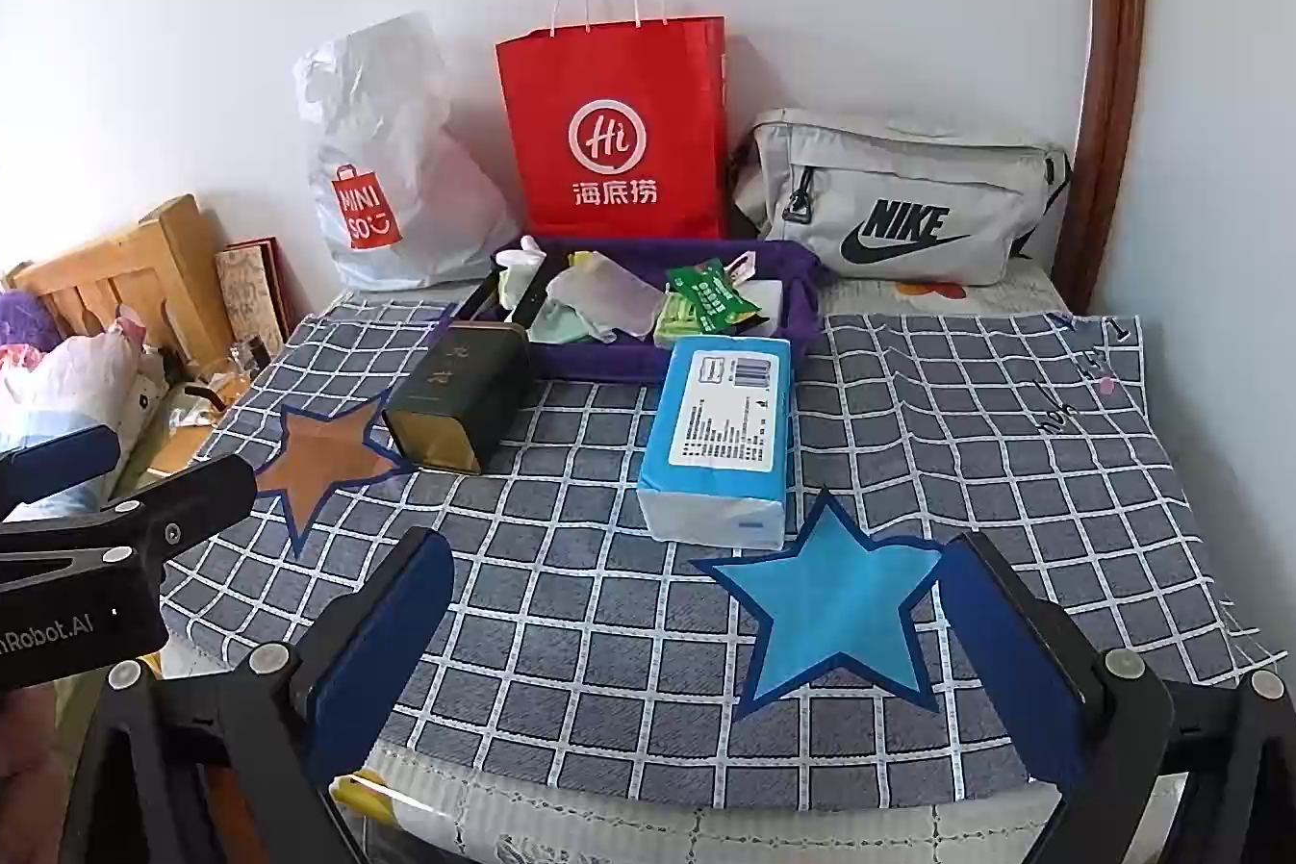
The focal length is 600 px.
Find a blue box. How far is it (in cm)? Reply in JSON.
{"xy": [714, 460], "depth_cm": 36.2}
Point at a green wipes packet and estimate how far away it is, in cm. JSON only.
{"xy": [720, 304], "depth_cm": 54.1}
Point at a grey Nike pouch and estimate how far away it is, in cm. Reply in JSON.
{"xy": [885, 199], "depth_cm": 58.3}
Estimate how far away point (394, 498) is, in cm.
41.3
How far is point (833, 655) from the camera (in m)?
0.303
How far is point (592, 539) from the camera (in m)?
0.383
